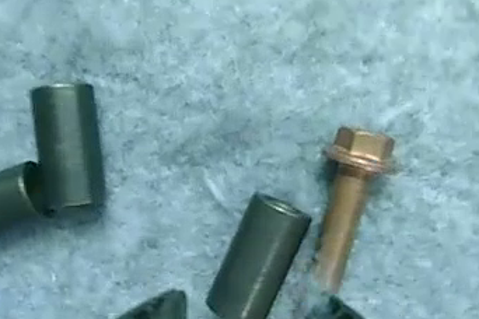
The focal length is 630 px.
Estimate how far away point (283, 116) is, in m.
0.179
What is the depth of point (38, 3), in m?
0.188
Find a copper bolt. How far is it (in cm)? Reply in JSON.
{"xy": [352, 202], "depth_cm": 16.8}
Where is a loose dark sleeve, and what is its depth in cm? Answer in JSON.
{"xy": [258, 260], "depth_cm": 16.8}
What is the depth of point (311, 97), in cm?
17.8
